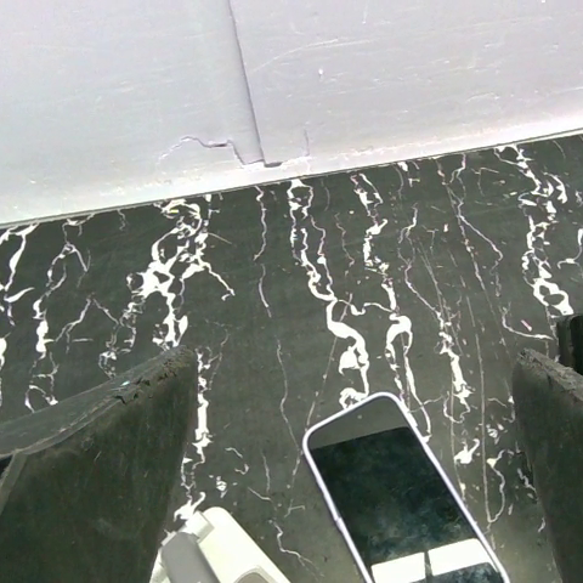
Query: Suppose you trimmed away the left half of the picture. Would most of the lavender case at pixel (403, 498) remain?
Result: yes
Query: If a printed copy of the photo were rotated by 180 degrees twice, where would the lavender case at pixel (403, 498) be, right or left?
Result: right
